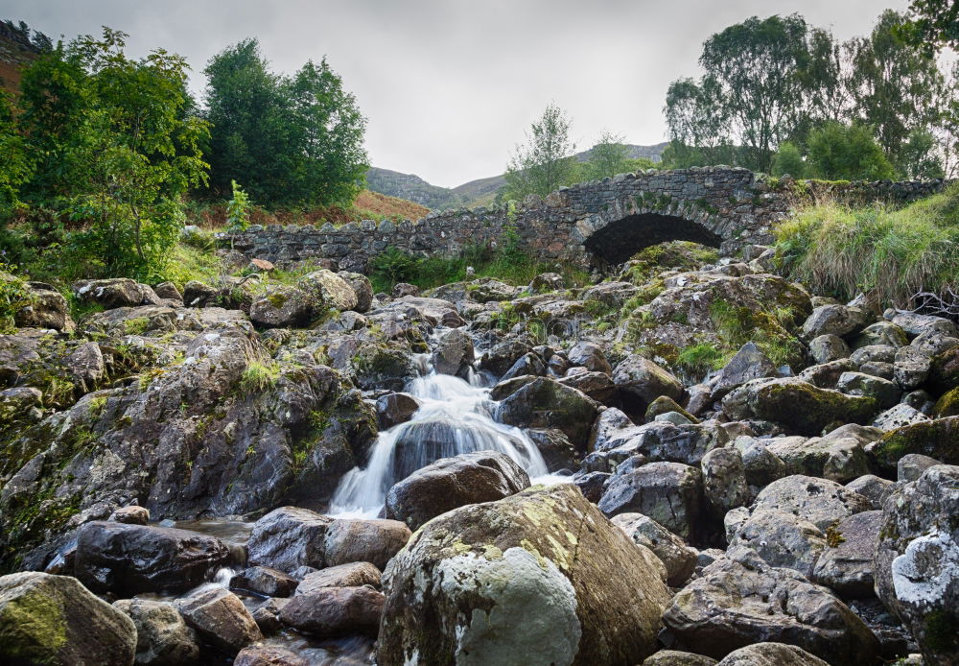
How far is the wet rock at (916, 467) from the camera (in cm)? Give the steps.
Edges: (897, 482), (935, 459)
Real size ≈ 28.6 cm
Apparent size = sqrt((935 - 897)^2 + (482 - 459)^2) = 44 px
Focal length ≈ 560 px
Distance = focal length * real size / apparent size = 560 * 28.6 / 44 = 364.0 cm
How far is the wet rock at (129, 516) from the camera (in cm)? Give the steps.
Edges: (110, 516), (149, 518)
Real size ≈ 29.6 cm
Apparent size = sqrt((149 - 110)^2 + (518 - 516)^2) = 39 px
Distance = focal length * real size / apparent size = 560 * 29.6 / 39 = 425.0 cm
